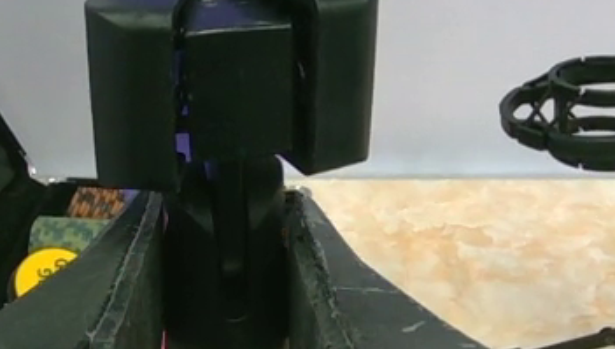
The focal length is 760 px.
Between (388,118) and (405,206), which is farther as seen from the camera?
(388,118)

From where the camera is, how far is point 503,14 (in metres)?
0.627

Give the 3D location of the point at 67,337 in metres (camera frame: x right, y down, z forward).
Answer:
(-0.026, 0.017, 0.079)

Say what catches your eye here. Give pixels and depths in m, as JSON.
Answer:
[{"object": "round-base stand", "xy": [233, 74], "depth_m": 0.096}]

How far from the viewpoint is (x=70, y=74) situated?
2.074ft

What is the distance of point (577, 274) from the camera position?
56.2cm

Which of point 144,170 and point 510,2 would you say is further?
point 510,2

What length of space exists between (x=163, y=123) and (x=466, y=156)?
0.625 m

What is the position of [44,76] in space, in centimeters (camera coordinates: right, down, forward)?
(-22.8, -8.5, 63.0)

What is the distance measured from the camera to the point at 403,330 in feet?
0.280

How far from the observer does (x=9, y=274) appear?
1.587 feet

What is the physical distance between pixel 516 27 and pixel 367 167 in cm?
17.2

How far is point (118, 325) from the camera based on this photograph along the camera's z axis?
83 mm

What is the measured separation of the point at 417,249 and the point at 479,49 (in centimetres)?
18.2

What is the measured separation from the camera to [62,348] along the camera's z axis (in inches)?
2.99

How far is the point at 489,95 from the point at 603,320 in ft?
0.718

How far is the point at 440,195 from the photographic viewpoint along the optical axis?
642mm

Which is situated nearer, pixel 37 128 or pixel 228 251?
pixel 228 251
